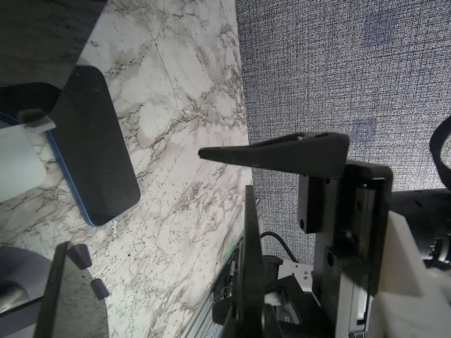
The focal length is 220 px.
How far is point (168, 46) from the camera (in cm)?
33.6
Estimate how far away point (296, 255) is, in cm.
89.0
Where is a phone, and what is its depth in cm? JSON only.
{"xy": [87, 142], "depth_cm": 21.9}
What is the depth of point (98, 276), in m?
0.242
